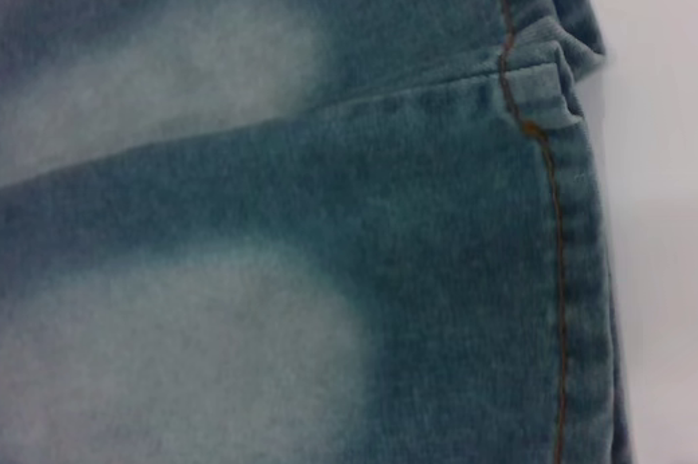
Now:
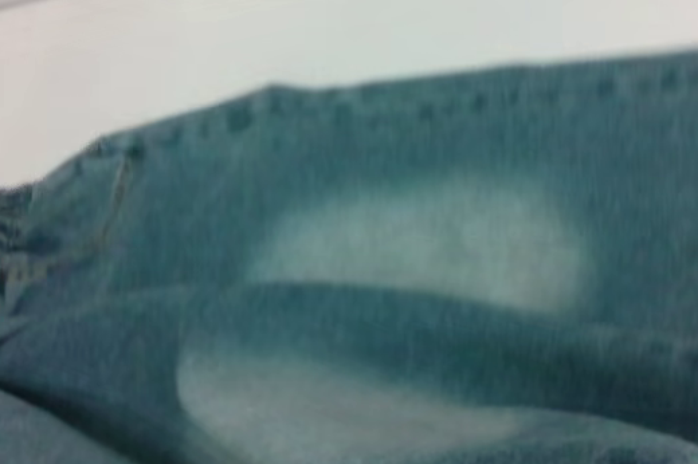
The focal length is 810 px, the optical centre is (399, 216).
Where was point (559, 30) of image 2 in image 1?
out of view
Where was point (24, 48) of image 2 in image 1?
out of view
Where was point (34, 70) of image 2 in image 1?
out of view
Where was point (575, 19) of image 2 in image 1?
out of view
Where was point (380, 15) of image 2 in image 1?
out of view
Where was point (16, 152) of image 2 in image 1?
out of view
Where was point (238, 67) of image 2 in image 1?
out of view
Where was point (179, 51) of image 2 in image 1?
out of view
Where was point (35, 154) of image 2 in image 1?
out of view
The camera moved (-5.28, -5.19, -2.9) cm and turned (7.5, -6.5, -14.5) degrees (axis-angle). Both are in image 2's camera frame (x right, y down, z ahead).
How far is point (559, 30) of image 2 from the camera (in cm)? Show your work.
Match in image 1: out of view, so can't triangulate
Depth ≈ 40.7 cm
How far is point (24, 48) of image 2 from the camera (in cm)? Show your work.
Match in image 1: out of view, so can't triangulate
Depth ≈ 64.0 cm
